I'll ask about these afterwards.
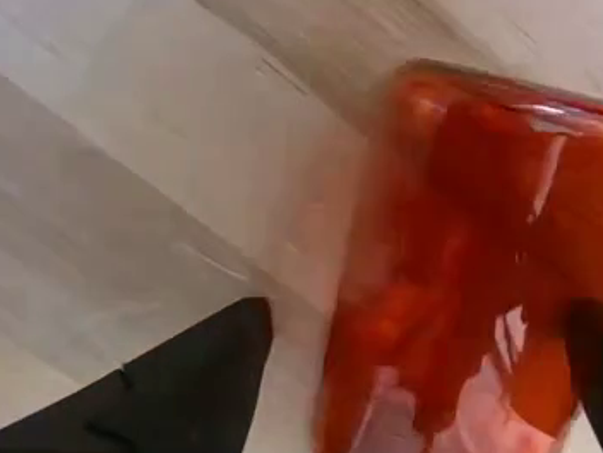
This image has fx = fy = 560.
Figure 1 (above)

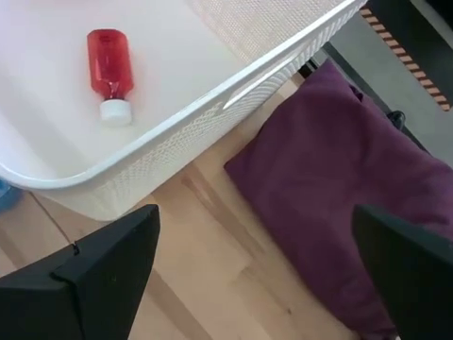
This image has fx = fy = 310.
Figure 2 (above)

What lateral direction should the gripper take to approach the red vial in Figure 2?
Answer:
Left.
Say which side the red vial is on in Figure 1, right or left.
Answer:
Right.
